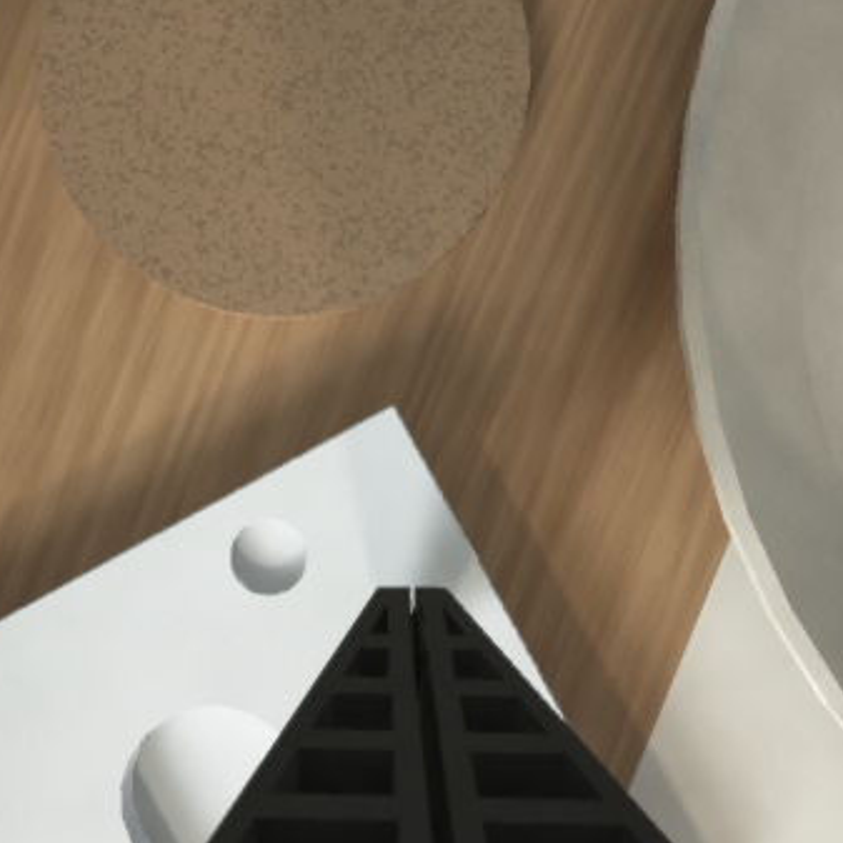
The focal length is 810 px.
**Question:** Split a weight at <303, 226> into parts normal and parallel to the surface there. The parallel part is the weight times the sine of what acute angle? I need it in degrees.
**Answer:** 0

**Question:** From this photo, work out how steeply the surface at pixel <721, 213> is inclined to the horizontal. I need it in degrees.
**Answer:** 34

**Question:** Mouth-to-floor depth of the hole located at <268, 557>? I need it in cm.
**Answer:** 0.3

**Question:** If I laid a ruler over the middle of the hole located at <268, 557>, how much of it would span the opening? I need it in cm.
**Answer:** 1.5

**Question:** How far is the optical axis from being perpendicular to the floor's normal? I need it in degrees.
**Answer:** 85

